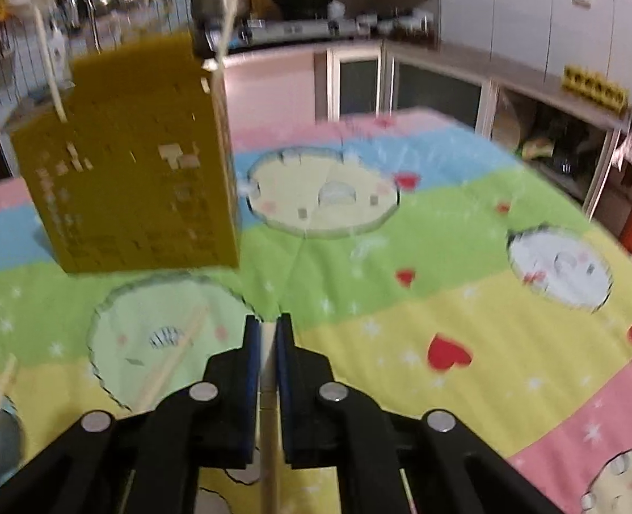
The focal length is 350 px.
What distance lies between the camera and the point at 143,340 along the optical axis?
19.6cm

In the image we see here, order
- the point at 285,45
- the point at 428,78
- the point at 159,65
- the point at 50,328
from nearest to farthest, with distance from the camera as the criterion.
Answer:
1. the point at 50,328
2. the point at 159,65
3. the point at 285,45
4. the point at 428,78

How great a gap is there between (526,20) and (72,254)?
196.5 cm

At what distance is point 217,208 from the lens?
0.22 m

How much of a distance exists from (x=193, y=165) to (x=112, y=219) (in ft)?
0.25

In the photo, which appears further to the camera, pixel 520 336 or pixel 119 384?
pixel 520 336

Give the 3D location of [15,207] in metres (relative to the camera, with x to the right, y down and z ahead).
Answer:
(-0.356, -0.054, 0.300)

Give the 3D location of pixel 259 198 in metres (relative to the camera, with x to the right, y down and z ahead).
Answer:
(-0.051, -0.054, 0.315)

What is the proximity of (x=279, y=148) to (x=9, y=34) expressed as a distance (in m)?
1.46

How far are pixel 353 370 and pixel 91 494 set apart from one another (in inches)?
6.32

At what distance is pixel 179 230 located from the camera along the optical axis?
228 mm

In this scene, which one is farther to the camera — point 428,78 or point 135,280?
point 428,78

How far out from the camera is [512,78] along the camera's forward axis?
3.296 ft

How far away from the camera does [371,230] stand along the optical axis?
27.5 centimetres

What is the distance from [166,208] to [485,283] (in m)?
0.23

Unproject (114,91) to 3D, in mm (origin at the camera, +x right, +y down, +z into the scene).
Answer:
(-157, -131, 221)

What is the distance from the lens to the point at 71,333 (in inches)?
7.56

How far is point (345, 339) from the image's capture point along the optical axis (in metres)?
0.20

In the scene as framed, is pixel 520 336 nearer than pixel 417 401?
No

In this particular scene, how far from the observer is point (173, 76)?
0.23 meters

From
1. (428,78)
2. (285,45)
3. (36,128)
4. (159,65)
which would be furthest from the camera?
(428,78)

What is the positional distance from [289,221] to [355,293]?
95 mm

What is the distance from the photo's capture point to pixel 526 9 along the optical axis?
3.814 ft
